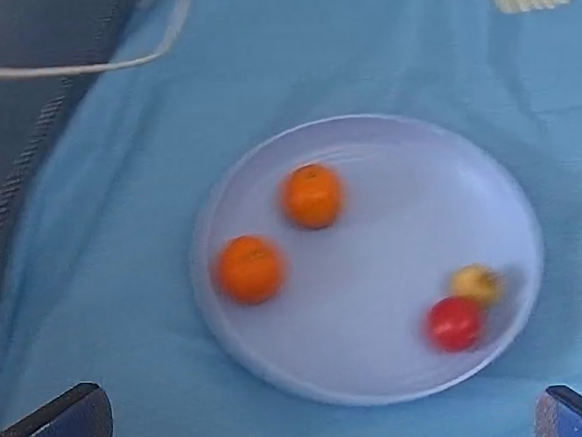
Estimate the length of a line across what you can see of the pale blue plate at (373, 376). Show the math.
Actual size ≈ 19.7 cm
Edge pixels: (195, 260), (543, 260)
Apparent size = 543 − 195 = 348 px
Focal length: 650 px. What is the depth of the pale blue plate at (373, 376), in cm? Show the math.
Distance from the camera = focal length × actual size / apparent size = 650 × 19.7 / 348 = 36.8 cm
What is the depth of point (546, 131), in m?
0.440
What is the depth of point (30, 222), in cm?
40.3
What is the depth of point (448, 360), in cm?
34.0
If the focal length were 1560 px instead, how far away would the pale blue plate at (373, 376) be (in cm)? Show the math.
Distance from the camera = focal length × actual size / apparent size = 1560 × 19.7 / 348 = 88.3 cm
